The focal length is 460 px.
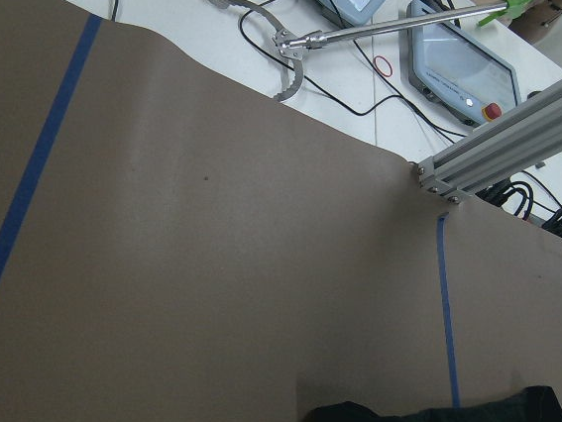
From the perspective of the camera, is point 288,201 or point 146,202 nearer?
point 146,202

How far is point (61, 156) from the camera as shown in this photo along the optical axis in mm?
322

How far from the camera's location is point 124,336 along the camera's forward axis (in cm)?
30.0

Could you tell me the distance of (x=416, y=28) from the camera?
33.40 inches

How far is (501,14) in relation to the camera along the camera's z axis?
3.308ft

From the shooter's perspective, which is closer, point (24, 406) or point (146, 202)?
point (24, 406)

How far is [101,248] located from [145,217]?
40 mm

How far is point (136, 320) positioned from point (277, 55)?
1.510ft

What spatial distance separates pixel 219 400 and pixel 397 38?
744mm

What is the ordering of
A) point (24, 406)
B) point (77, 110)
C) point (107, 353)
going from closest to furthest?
point (24, 406) < point (107, 353) < point (77, 110)

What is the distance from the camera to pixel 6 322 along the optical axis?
26.7cm

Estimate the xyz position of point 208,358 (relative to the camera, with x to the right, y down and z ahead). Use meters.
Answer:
(-0.051, 0.103, 0.324)

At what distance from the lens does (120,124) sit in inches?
14.04

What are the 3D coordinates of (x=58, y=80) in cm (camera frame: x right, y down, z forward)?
(-16.7, -9.8, 34.3)

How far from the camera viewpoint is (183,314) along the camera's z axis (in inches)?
12.86

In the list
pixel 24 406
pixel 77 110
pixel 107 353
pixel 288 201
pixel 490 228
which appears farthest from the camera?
pixel 490 228

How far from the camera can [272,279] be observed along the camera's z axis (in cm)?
37.7

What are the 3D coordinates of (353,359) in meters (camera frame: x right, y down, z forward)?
(0.061, 0.124, 0.388)

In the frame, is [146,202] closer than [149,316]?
No

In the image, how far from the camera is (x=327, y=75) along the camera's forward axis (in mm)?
697

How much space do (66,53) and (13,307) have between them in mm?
198

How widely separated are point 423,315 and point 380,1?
58.5 centimetres

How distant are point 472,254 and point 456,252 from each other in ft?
0.092
